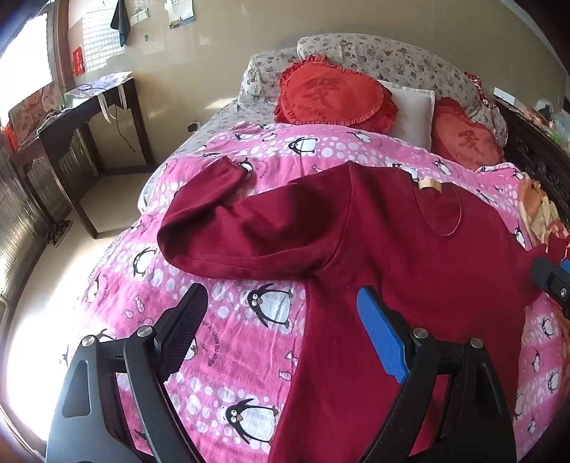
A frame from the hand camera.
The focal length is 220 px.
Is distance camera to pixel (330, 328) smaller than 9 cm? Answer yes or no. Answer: No.
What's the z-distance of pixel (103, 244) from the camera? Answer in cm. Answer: 103.1 cm.
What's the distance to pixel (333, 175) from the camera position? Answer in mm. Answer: 287 mm.
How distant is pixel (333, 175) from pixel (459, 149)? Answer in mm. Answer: 733 mm.
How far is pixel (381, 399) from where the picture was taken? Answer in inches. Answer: 6.0 in.
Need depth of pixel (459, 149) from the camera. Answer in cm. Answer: 59.8 cm.
